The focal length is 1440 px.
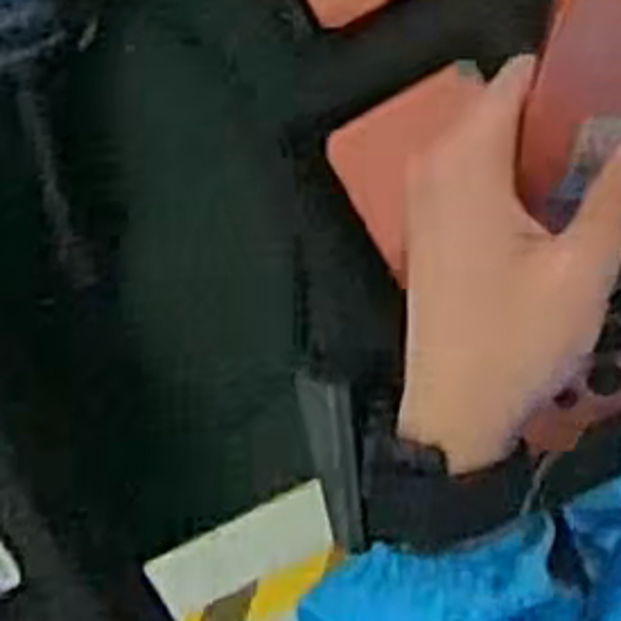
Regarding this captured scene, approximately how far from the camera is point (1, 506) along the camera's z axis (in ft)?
2.450

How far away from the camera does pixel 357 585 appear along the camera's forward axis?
0.497 metres

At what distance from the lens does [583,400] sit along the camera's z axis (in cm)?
64.0

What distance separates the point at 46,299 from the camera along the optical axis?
2.535 ft

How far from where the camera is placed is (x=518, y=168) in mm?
479

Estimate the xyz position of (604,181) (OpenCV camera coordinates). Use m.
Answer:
(0.098, -0.043, 0.477)

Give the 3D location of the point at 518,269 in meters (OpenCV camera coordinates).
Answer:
(0.067, -0.013, 0.465)

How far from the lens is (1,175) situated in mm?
769

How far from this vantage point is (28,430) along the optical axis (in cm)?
75.9

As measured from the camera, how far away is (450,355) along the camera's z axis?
1.545ft

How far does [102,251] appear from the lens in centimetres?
79.5
